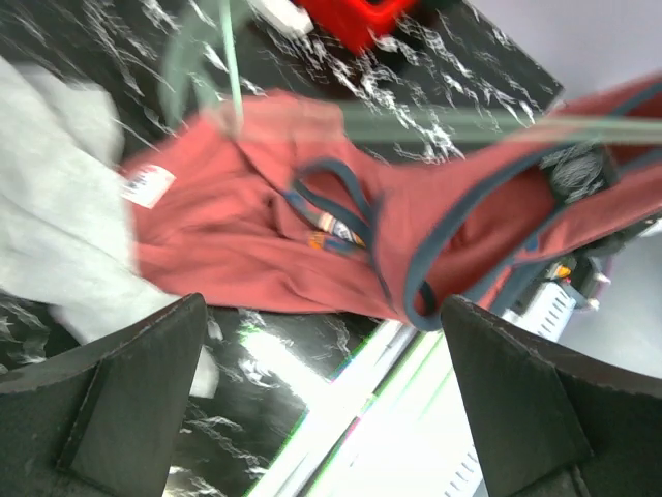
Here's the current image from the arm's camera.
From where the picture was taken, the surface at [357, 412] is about 0.398 m away.
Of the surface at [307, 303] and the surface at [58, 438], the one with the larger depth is the surface at [307, 303].
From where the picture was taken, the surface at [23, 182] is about 0.339 m away.
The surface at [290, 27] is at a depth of 0.506 m.
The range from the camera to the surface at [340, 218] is 0.414 m.
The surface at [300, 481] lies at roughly 0.367 m from the camera.
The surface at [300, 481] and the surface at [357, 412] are 0.081 m apart.
